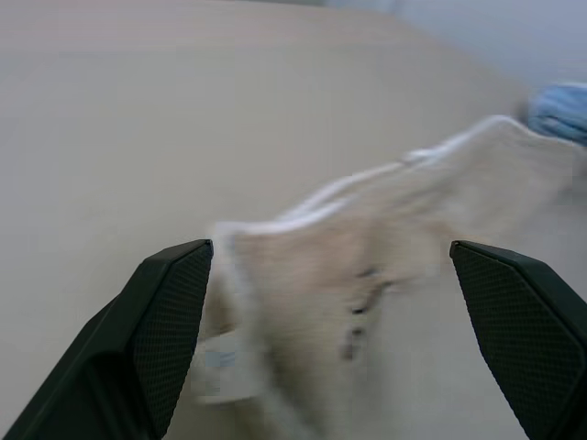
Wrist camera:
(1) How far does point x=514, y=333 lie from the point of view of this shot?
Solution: 2.9 inches.
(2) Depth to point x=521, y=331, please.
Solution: 2.8 inches.
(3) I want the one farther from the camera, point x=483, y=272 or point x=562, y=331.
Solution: Point x=483, y=272.
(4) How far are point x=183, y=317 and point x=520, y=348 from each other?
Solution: 2.8 inches.
